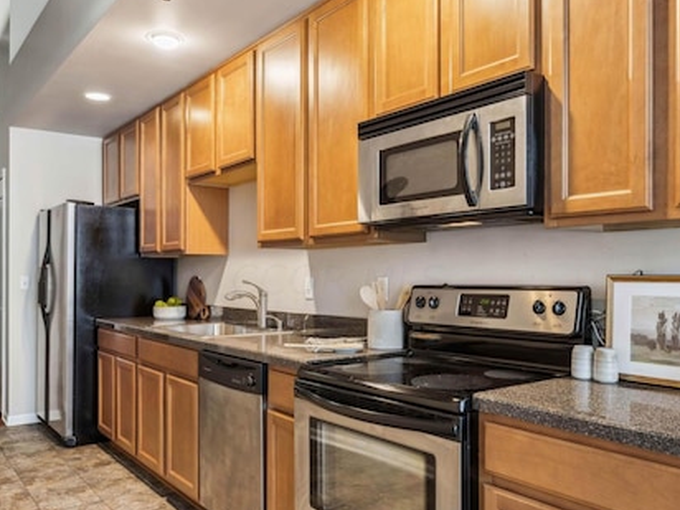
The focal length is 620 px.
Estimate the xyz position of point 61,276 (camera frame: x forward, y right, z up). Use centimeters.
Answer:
(425, -192, -15)

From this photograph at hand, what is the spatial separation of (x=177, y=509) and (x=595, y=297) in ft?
7.45

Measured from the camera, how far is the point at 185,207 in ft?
12.6

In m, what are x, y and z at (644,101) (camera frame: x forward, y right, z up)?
(1.55, 0.75, 0.38)

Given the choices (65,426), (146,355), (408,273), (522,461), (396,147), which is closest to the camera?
(522,461)

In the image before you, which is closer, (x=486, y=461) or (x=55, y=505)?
(x=486, y=461)

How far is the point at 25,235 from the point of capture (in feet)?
15.7

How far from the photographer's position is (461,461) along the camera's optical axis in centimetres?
154

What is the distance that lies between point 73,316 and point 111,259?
46cm

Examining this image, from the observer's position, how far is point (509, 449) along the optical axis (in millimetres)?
1476

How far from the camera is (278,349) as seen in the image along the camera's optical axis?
2513 mm

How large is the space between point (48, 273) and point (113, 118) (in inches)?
47.4

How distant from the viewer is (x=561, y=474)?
136 cm

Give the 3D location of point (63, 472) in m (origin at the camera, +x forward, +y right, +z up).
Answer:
(3.62, -1.64, -1.29)

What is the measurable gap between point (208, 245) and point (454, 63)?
2.33 metres

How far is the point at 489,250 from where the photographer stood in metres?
2.33

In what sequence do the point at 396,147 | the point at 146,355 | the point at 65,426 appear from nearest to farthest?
the point at 396,147 < the point at 146,355 < the point at 65,426

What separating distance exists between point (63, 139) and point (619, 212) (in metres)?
4.52

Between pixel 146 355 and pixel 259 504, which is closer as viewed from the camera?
pixel 259 504

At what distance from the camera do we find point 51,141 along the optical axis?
4900 mm

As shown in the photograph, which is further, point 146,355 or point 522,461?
point 146,355

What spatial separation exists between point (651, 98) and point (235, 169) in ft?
7.28

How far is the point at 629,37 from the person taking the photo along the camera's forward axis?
5.16ft
